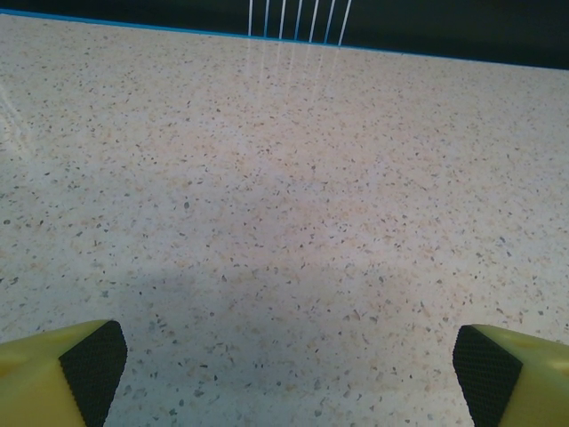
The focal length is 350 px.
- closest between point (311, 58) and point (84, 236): Point (84, 236)
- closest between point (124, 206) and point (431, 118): Point (124, 206)
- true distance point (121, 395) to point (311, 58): 34.3 centimeters
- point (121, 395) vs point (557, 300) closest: Point (121, 395)
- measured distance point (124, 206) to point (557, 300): 27.0 centimeters
